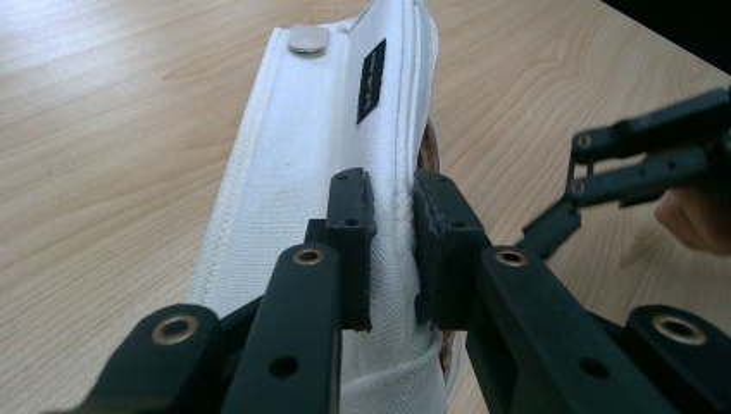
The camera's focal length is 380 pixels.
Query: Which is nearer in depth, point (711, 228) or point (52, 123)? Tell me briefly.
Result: Point (711, 228), by the look of it.
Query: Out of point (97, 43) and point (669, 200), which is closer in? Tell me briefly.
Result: Going with point (669, 200).
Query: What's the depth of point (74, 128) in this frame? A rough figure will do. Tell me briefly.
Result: Close to 20 centimeters.
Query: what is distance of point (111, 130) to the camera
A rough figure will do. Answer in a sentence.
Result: I'd estimate 20 centimeters.
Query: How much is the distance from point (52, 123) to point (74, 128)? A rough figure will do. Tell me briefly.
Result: Around 1 centimeter, point to point.
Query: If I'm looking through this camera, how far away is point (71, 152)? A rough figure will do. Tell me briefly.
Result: 19 centimeters from the camera.
